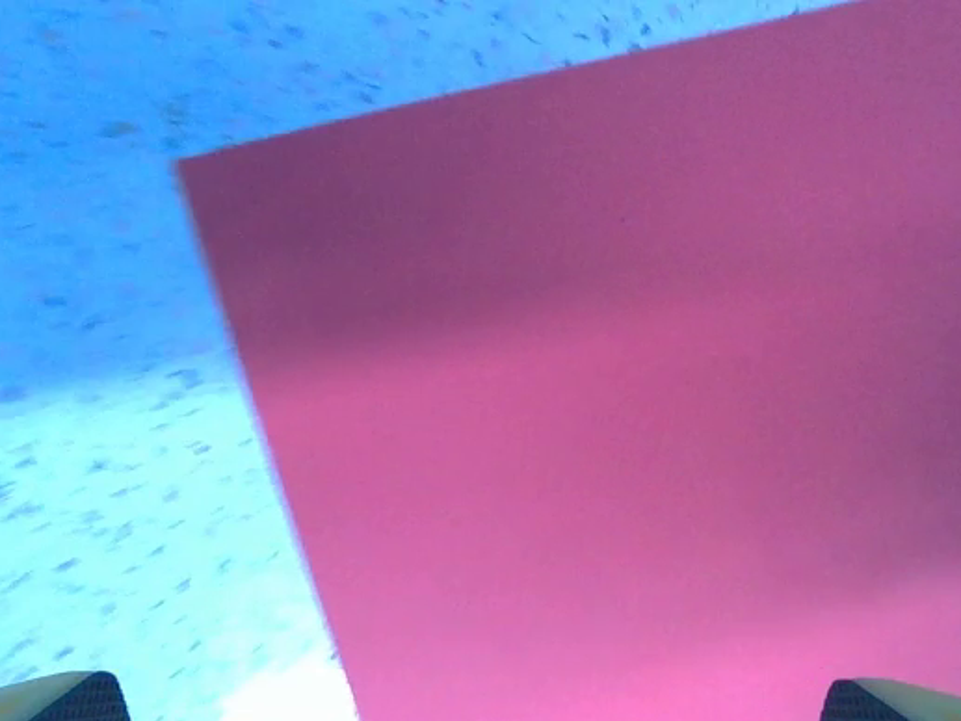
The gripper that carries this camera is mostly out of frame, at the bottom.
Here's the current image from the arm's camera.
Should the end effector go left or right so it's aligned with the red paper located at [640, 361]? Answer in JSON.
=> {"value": "right"}
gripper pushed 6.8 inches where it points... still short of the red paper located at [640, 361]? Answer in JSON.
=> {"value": false}
